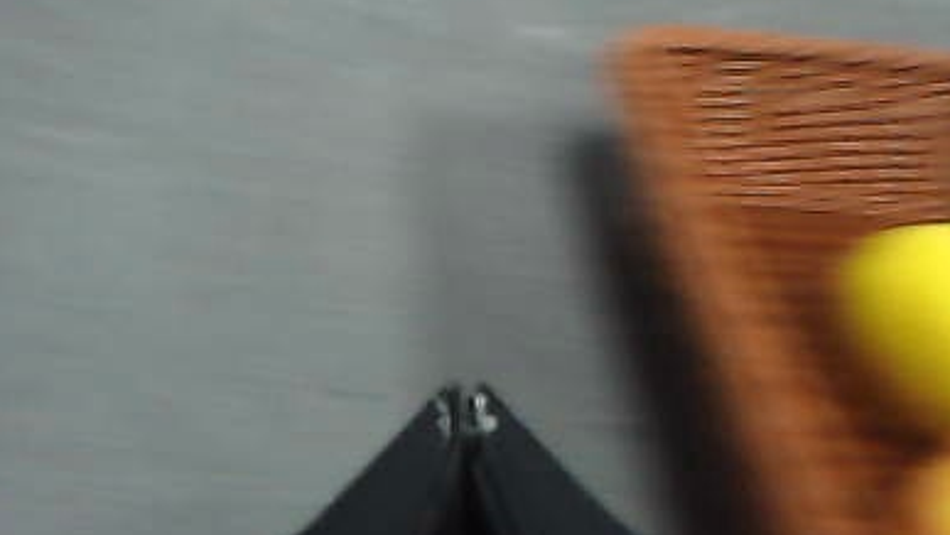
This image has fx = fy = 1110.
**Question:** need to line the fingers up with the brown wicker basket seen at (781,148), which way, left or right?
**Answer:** right

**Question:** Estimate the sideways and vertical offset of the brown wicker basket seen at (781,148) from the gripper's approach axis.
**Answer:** 11.2 cm to the right, 5.2 cm down

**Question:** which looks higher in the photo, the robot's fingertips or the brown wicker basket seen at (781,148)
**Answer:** the brown wicker basket seen at (781,148)

